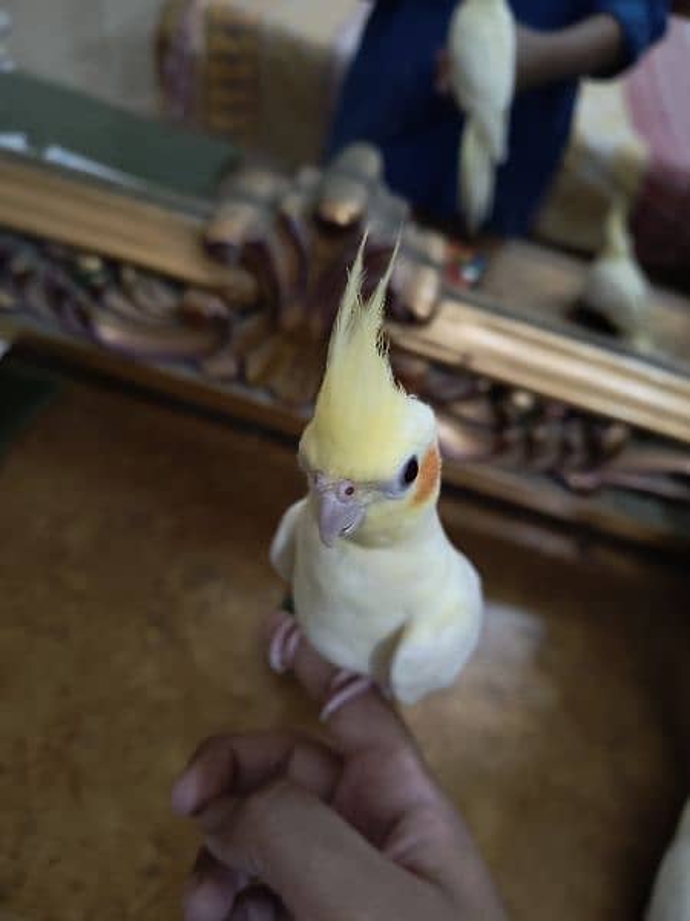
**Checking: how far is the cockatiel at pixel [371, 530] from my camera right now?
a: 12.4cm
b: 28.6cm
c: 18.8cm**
b

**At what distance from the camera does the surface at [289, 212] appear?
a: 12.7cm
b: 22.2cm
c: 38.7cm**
c

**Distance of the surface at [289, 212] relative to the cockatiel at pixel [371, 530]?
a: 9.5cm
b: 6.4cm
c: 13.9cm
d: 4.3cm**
c

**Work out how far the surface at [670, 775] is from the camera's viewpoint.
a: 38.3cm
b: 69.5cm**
a

